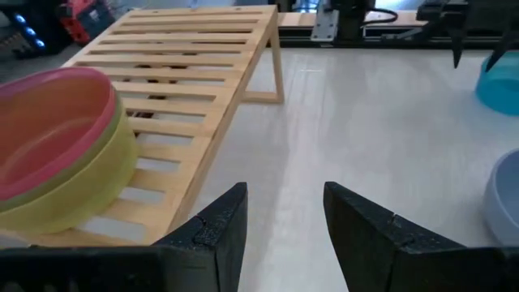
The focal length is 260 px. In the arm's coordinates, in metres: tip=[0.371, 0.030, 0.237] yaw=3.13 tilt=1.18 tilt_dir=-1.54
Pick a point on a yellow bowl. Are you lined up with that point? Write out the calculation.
Yellow bowl: at (63, 208)
Going straight down, the gripper lands: below the image
Gap right in the image ≈ -0.139 m
Gap up in the image ≈ 0.027 m
Image right, in the arm's axes = (cos(yaw), sin(yaw)) = (cos(3.13), sin(3.13)) = (-1.000, 0.012)
Image up, in the arm's axes = (-sin(yaw), cos(yaw)) = (-0.012, -1.000)
Move = gap right · image right + gap up · image up = -0.139 · (-1.000, 0.012) + 0.027 · (-0.012, -1.000) = (0.139, -0.029) m
New position = tip + move = (0.371, 0.030) + (0.139, -0.029) = (0.510, 0.001) m
Distance to move = √(0.139² + (-0.029)²) = 0.142 m
Lined up (within 0.02 m)? 0.142 ≥ 0.02, so no
